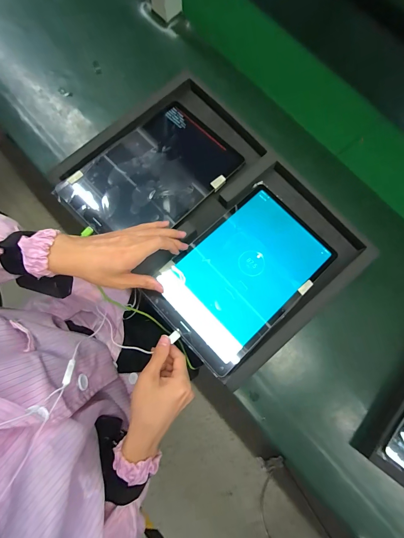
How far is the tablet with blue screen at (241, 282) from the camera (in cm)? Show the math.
Edges: (182, 333), (297, 218)
True size ~ 24.0 cm
Apparent size = sqrt((297 - 182)**2 + (333 - 218)**2) = 163 px
Focal length ~ 270 px
Distance = focal length * true size / apparent size = 270 * 24.0 / 163 = 39.8 cm
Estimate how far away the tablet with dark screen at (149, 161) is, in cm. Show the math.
Edges: (86, 224), (215, 134)
True size ~ 24.7 cm
Apparent size = sqrt((215 - 86)**2 + (224 - 134)**2) = 157 px
Distance = focal length * true size / apparent size = 270 * 24.7 / 157 = 42.5 cm
